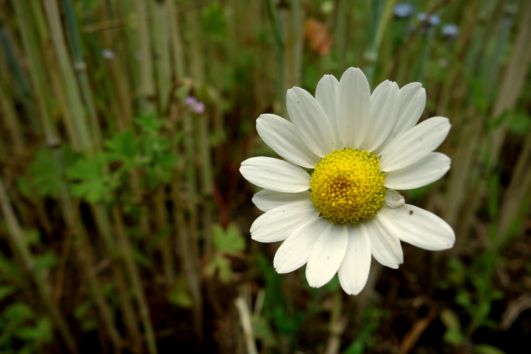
What's the z-distance of the flower disc floret from the camera (inches)? Round it. Tell me briefly.
Answer:
That's 3in.
Planning a pinch grasp: is the white daisy flower seen at 348,179 narrower than the 0.7in finger gap?
Answer:
Nope.
Where along the depth axis is the white petal seen at 353,108, counting from the camera (inches)? Round it. Tell me briefly.
Answer:
Depth: 3in.
